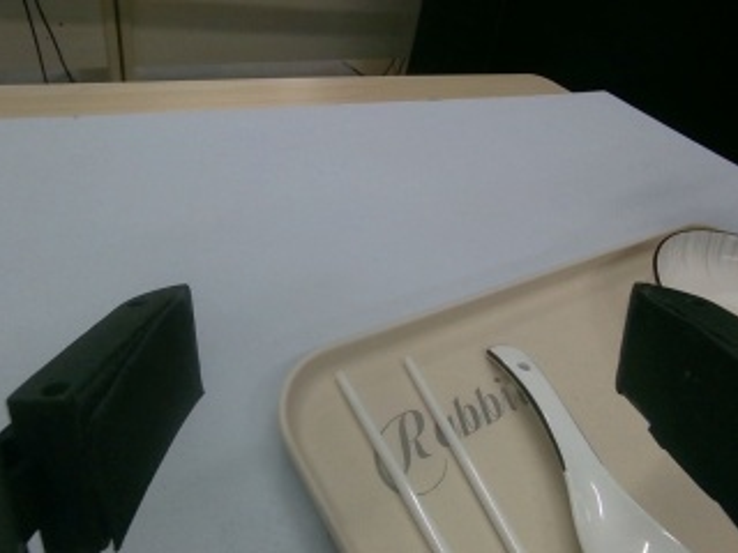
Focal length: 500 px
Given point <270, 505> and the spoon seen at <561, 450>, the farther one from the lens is the spoon seen at <561, 450>.
